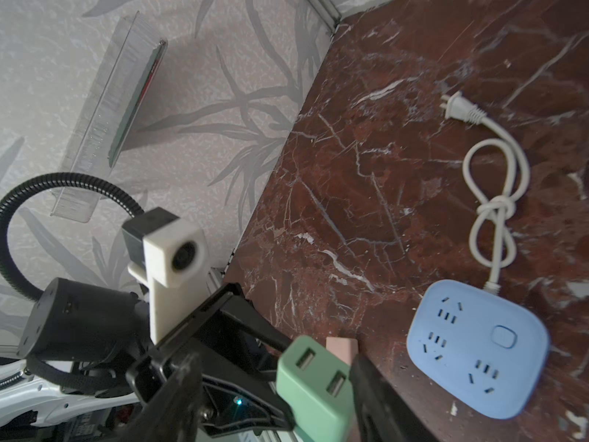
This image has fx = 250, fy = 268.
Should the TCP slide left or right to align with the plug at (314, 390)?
right
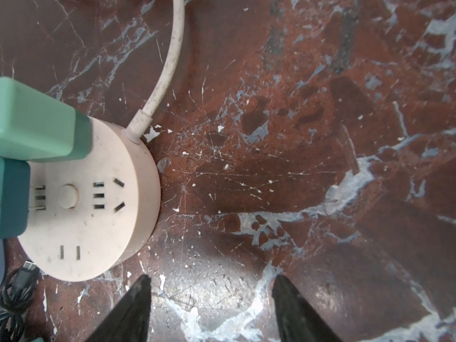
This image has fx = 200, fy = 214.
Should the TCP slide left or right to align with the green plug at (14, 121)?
left
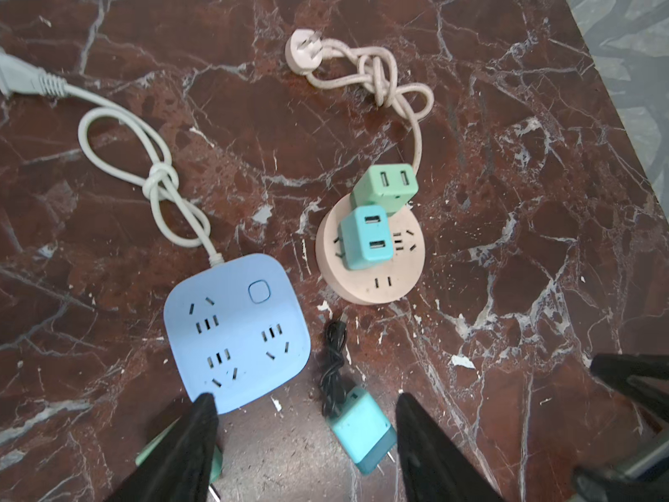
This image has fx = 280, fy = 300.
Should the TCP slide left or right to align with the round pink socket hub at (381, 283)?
right
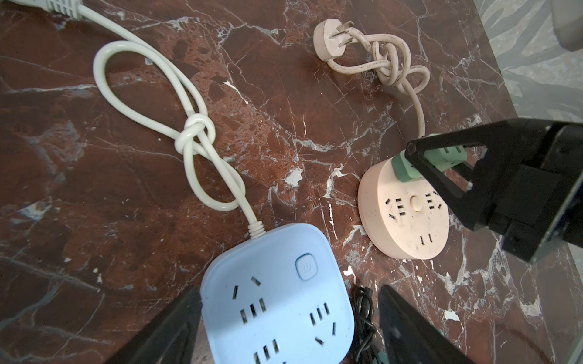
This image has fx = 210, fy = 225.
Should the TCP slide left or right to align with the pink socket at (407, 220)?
right
